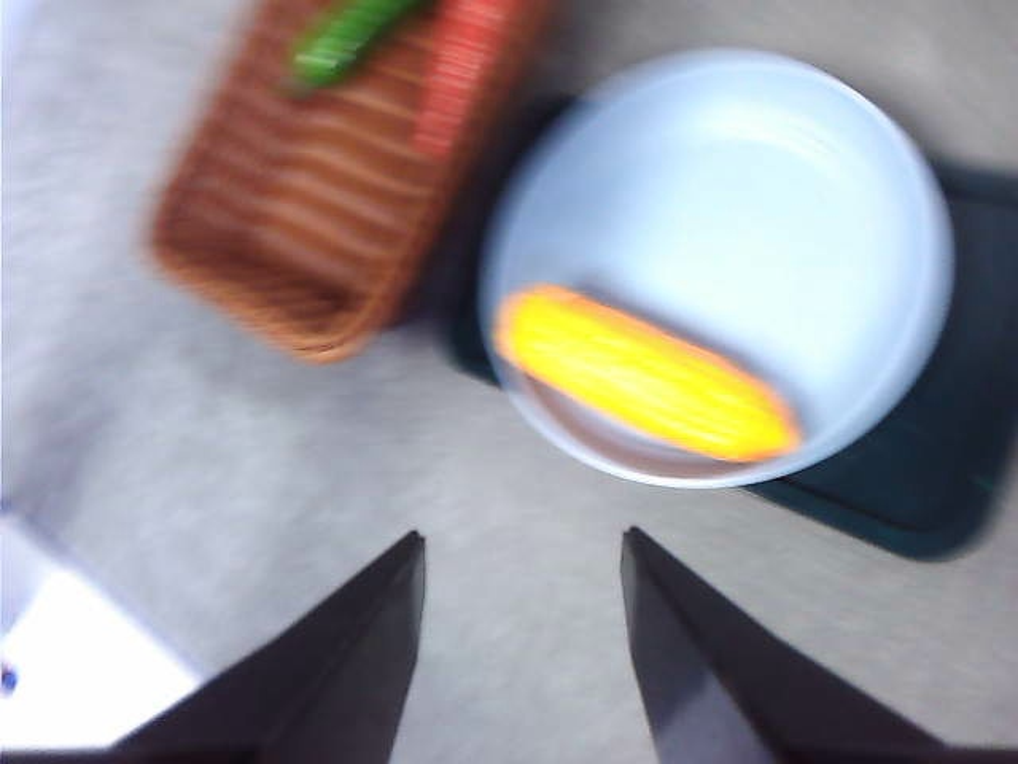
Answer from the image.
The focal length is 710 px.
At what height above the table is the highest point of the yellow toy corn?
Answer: It reaches 4.9 centimeters.
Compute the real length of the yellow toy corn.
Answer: 14.2 centimeters or so.
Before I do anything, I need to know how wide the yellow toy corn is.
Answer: Approximately 4.3 centimeters.
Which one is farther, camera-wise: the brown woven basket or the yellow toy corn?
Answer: Looks like the brown woven basket.
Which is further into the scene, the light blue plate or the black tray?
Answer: The light blue plate is further.
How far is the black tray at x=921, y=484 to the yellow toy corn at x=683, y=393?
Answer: I get 10.0 centimeters.
